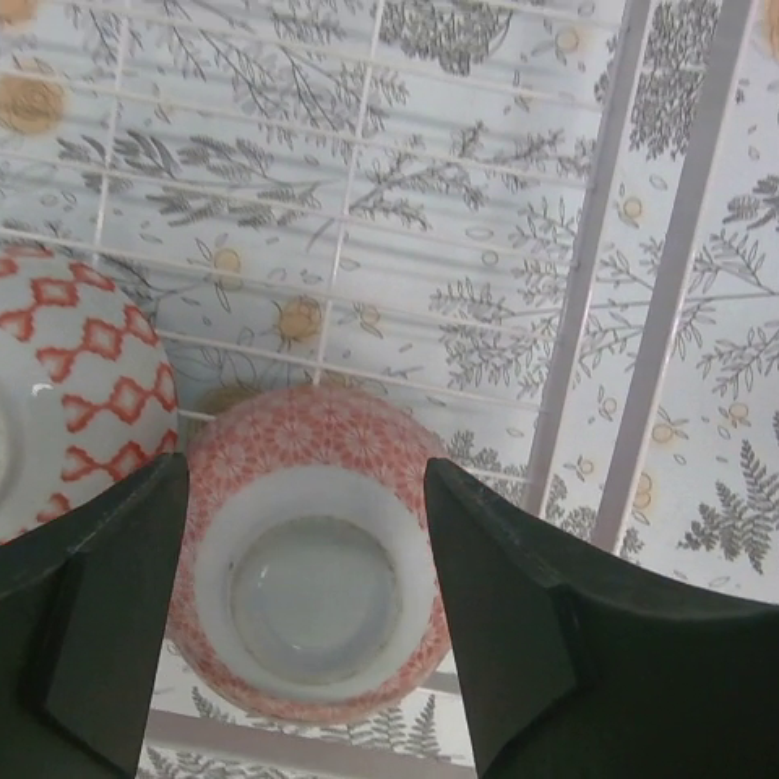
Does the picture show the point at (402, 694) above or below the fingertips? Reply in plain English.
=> In the picture, the point at (402, 694) is below the fingertips.
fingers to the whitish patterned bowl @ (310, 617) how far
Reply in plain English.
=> The gap is 45 millimeters.
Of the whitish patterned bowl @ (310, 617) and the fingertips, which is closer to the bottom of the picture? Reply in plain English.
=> The whitish patterned bowl @ (310, 617) is closer to the bottom edge than the fingertips.
